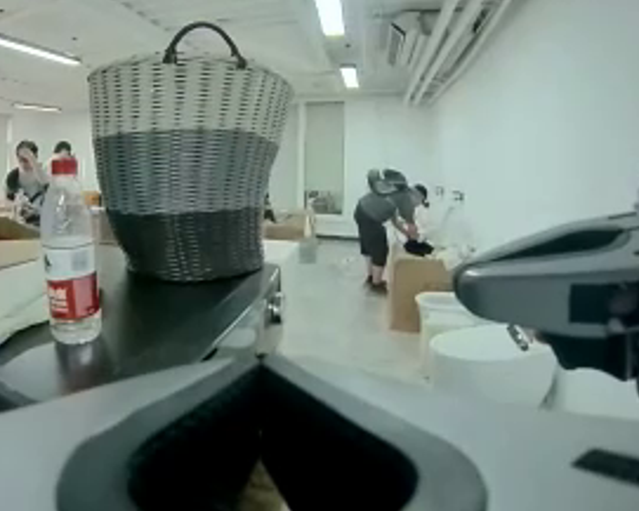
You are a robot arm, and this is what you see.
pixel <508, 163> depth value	2.56 m
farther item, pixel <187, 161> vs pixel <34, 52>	pixel <34, 52>
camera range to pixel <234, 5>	2.73 m
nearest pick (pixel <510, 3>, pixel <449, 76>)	pixel <510, 3>
